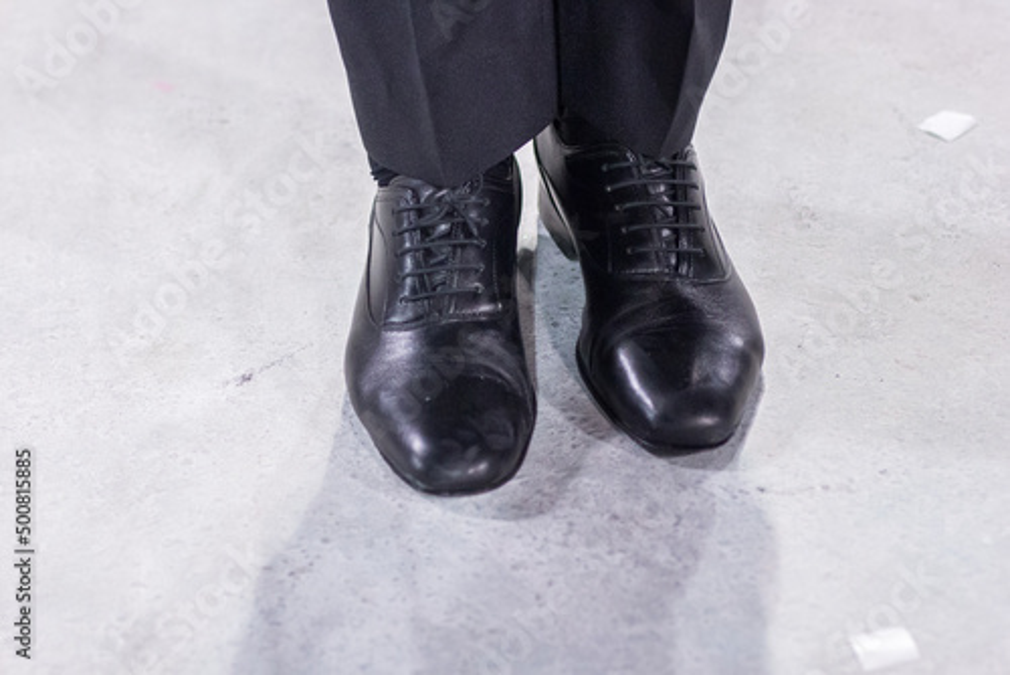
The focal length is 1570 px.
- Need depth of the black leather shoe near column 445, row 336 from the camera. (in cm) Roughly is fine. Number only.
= 87
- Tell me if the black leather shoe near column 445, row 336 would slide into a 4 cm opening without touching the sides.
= no
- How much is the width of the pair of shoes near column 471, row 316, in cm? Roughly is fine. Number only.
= 22
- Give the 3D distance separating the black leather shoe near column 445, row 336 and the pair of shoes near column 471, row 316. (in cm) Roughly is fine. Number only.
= 2
